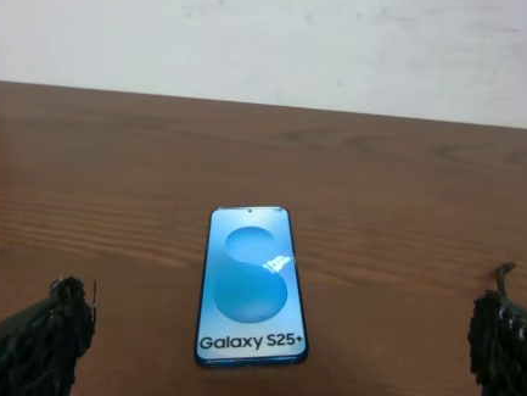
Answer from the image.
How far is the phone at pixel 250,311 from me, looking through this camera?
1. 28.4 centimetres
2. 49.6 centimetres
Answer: 1
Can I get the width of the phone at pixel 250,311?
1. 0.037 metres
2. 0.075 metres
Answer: 2
